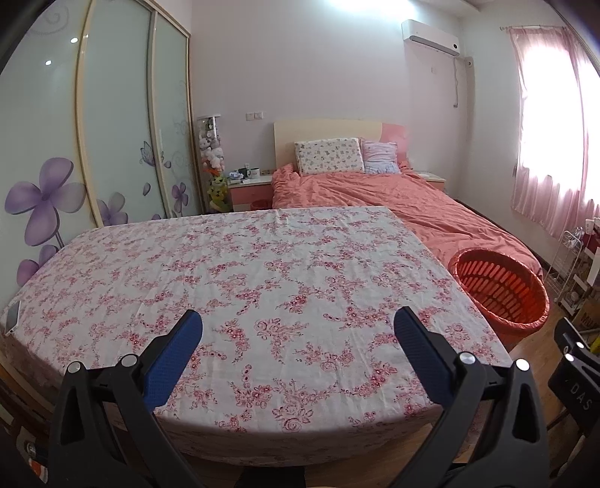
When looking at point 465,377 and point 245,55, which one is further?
point 245,55

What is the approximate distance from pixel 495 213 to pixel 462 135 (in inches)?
46.25

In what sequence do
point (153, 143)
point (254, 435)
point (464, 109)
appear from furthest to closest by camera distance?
point (464, 109) → point (153, 143) → point (254, 435)

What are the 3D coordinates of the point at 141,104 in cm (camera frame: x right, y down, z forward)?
(-112.6, -101.0, 113.4)

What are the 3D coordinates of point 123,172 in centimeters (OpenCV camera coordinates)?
(-107.7, -44.7, 106.4)

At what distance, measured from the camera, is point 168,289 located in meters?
0.36

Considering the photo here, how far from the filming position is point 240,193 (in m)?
2.15

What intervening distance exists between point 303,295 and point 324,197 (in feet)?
4.33

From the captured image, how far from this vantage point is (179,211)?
1.87 meters

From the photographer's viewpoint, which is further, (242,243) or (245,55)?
(245,55)

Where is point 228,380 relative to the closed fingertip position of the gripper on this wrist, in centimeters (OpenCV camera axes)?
(-8.0, 11.9, 9.2)

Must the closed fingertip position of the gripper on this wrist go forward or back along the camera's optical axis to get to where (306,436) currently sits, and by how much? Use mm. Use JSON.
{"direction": "forward", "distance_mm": 42}

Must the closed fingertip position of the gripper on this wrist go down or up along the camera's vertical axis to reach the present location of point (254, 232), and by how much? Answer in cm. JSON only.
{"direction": "up", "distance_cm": 6.7}

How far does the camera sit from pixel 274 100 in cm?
208.4

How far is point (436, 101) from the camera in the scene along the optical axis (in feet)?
7.06

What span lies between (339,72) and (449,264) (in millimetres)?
2477

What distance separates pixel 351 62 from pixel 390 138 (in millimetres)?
1006

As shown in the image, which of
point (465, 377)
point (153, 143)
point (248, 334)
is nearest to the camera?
point (465, 377)

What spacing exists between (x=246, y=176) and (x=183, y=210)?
0.74 meters

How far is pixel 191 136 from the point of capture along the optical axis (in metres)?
2.09

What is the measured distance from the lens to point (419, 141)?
2412 millimetres

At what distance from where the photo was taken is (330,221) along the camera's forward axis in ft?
1.94

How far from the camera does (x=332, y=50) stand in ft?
6.03

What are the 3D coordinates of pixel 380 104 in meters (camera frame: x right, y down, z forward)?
(0.931, -1.604, 2.175)

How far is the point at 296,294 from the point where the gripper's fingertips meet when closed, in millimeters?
228

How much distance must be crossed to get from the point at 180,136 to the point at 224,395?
229.8cm

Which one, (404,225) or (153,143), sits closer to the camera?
(404,225)
